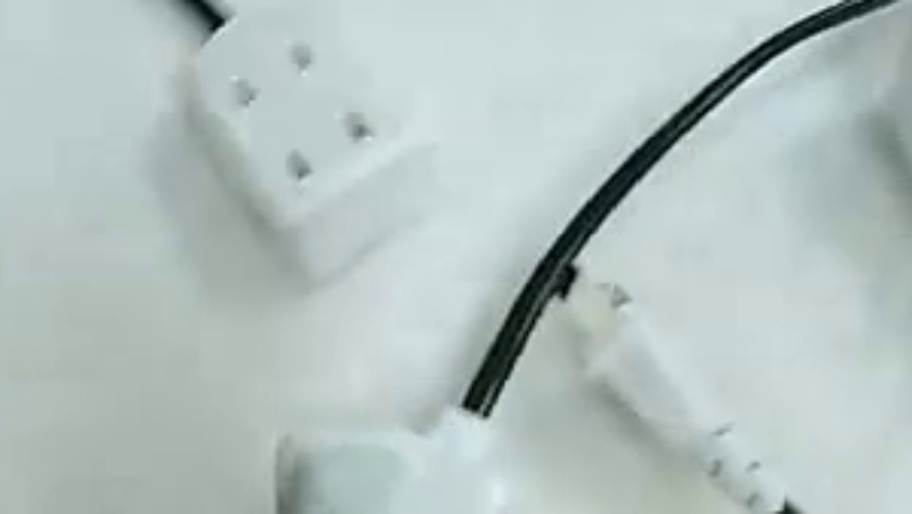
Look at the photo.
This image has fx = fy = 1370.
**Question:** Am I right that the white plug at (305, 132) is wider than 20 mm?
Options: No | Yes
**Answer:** Yes

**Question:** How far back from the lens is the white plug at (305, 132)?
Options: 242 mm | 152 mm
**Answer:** 242 mm

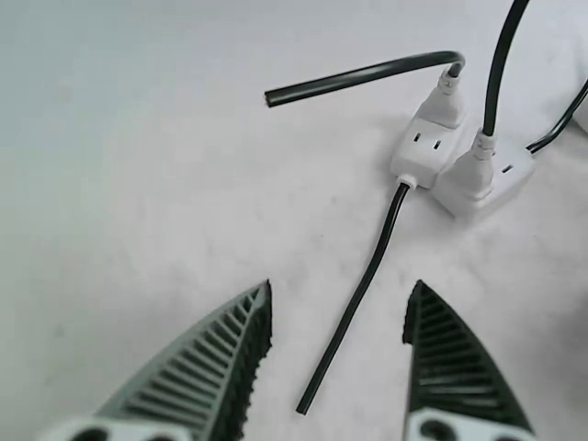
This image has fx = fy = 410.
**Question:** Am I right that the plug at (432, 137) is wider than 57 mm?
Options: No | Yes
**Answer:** No

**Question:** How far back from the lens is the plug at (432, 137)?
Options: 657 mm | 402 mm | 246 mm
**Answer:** 246 mm

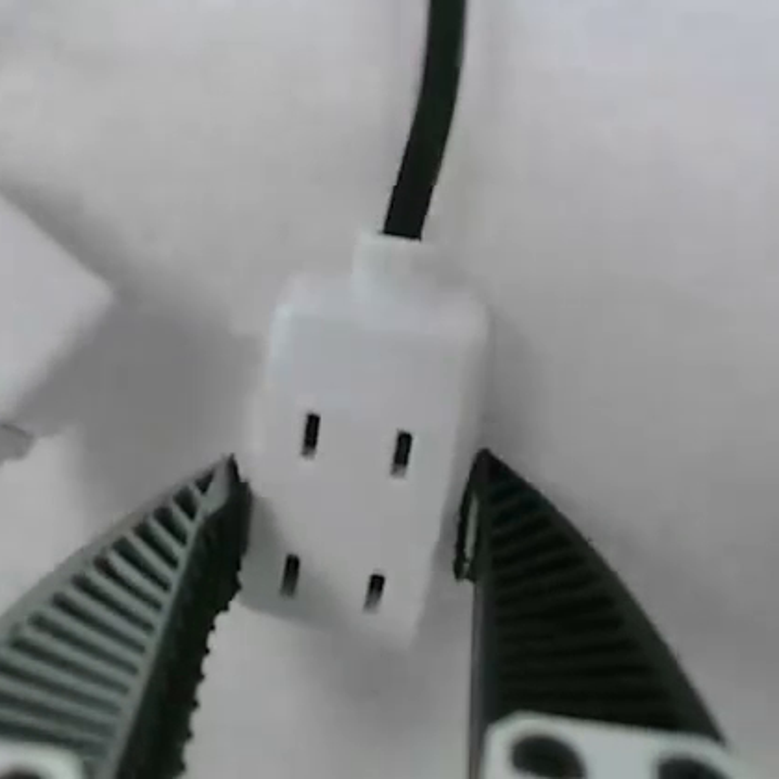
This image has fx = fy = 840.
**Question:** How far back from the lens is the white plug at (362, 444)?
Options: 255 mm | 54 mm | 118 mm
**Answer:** 118 mm

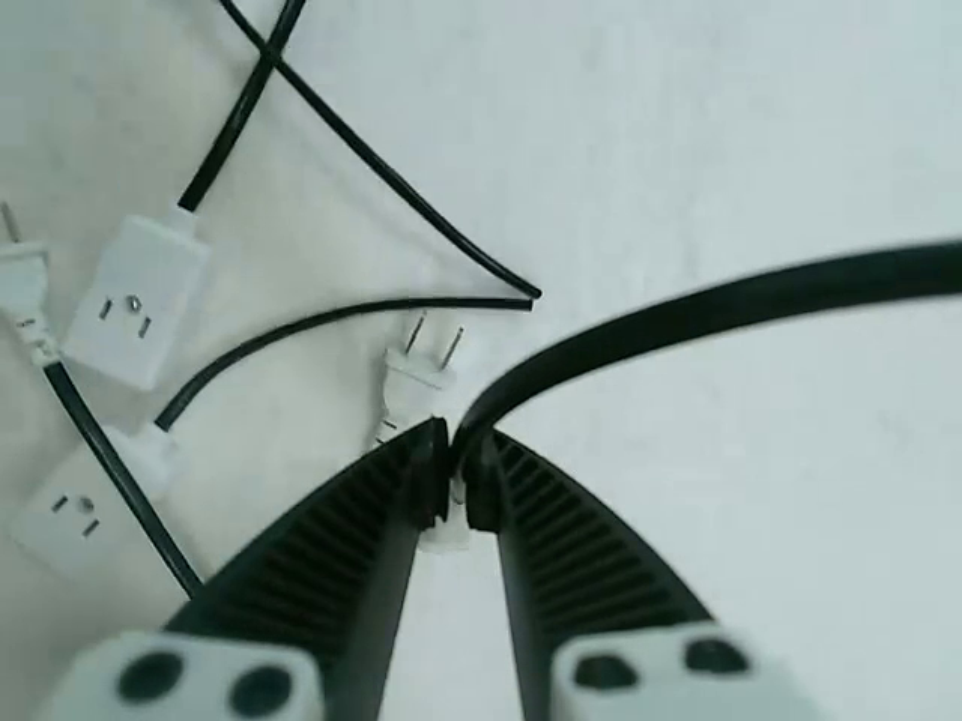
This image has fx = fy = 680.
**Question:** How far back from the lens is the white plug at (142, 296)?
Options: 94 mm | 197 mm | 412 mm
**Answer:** 197 mm

